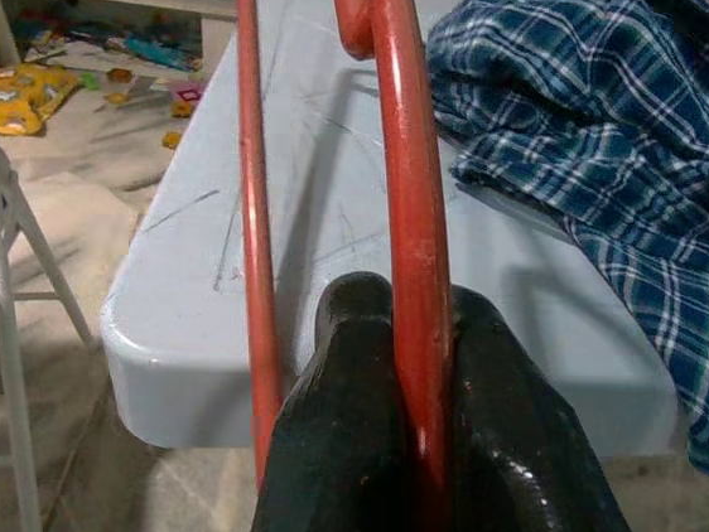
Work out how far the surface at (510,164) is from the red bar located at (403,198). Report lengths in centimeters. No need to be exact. 16 centimeters
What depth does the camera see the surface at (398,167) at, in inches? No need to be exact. 3 inches
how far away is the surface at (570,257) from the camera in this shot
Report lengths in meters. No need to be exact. 0.20 meters
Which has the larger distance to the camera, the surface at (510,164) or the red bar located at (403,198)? The surface at (510,164)
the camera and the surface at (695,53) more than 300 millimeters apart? No
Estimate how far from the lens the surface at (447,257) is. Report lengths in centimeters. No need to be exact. 7 centimeters
